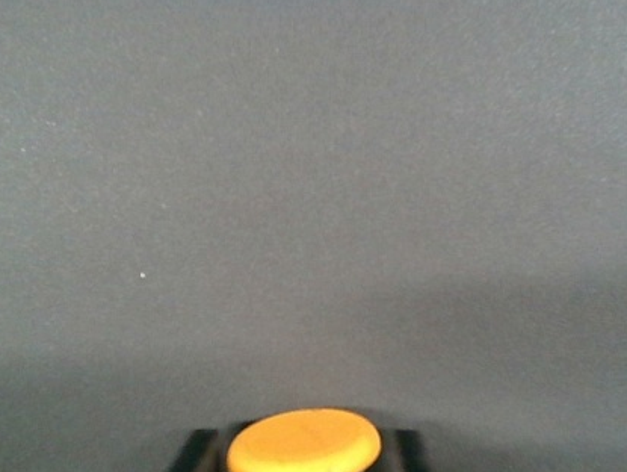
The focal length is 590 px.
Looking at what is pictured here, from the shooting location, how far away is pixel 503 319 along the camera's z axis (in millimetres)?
163

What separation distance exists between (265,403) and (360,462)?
1.52 inches

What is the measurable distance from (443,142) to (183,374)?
9.8cm

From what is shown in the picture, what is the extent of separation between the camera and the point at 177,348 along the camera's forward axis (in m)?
0.165

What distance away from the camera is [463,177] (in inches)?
6.44

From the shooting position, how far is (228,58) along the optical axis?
0.165 m

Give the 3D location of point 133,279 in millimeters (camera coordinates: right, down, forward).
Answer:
(-50, 12, 165)

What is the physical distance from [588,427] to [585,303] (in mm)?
36

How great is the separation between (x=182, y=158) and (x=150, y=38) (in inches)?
1.34

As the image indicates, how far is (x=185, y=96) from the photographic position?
16.5cm

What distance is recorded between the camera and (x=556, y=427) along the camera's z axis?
16.3cm

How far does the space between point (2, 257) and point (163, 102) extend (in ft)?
0.207

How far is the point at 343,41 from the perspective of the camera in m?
0.164

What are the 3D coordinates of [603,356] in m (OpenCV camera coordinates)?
(0.083, 0.034, 0.163)

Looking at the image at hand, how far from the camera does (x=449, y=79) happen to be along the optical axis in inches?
6.45

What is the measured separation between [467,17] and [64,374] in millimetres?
151

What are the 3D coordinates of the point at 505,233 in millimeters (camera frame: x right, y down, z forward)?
(54, -1, 163)

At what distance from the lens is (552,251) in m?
0.163
